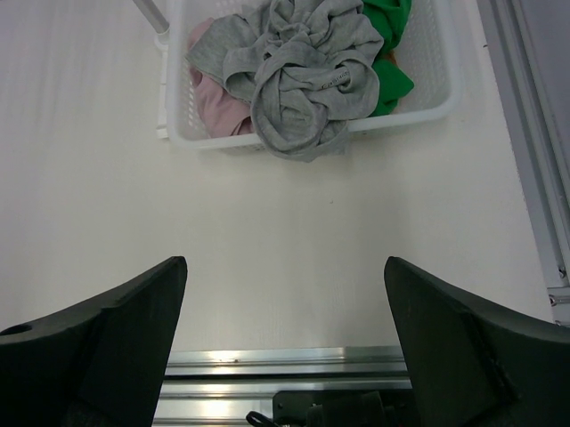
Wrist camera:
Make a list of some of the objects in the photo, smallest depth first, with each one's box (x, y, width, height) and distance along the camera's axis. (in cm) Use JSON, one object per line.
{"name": "gray cloth", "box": [187, 0, 196, 162], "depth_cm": 36.4}
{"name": "green cloth", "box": [363, 0, 51, 117], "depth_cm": 39.5}
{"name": "pink cloth", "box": [189, 18, 65, 120], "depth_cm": 42.7}
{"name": "white plastic basket", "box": [166, 0, 295, 149], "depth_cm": 43.2}

